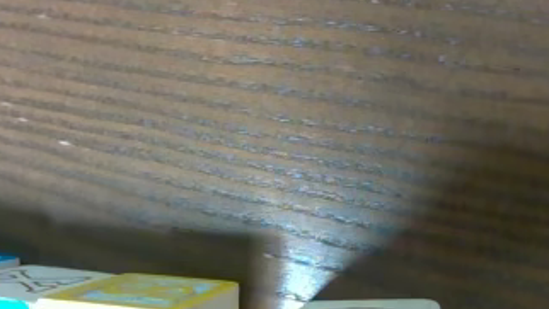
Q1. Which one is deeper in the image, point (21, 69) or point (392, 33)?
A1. Point (21, 69) lies farther out.

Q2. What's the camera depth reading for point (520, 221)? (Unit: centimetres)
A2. The depth is 10.6 cm.

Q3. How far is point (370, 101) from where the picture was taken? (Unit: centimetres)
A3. Point (370, 101) sits about 11.8 cm away.

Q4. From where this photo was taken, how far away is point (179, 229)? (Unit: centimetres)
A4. 13.3 cm from the camera.

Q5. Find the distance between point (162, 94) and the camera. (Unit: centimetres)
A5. It's 13.6 cm away.

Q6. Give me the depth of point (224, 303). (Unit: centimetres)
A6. I'd estimate 11.7 cm.

